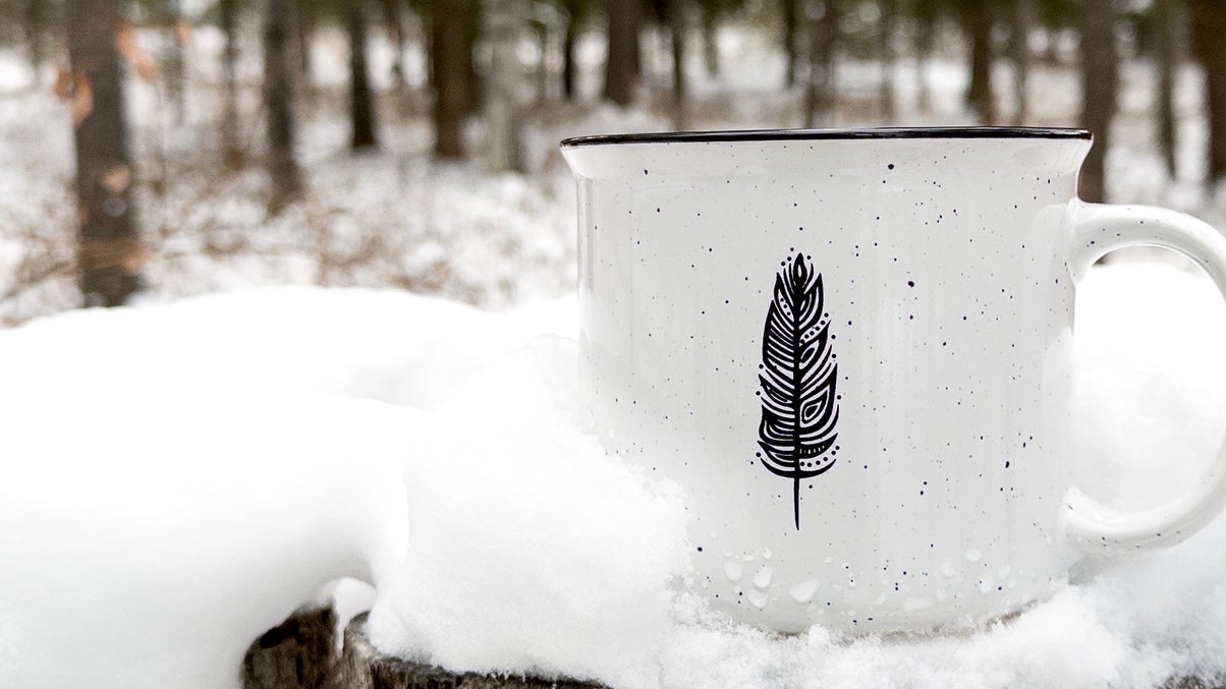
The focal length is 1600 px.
Need the black mug rim seen at x=846, y=135's length. No need to be exact. Tell me briefly. 9 cm end to end.
How far back from the lens is the black mug rim seen at x=846, y=135? No need to be exact. Answer in a sentence. I'd say 27 cm.
